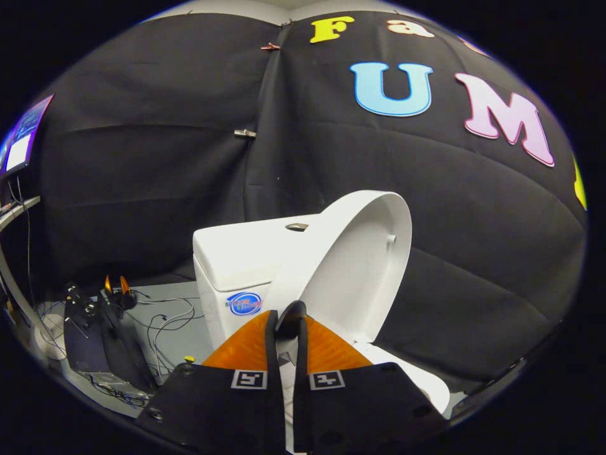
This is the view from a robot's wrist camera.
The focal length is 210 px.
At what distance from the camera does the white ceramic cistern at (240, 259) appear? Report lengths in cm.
That's 20.7 cm.
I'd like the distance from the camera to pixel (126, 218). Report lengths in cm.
It's roughly 66.8 cm from the lens.
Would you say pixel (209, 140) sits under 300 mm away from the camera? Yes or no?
no
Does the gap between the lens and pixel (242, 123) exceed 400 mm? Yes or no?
yes
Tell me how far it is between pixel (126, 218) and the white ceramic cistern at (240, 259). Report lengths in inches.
They're about 33.5 in apart.
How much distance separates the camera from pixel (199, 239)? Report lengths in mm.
Looks like 239 mm.
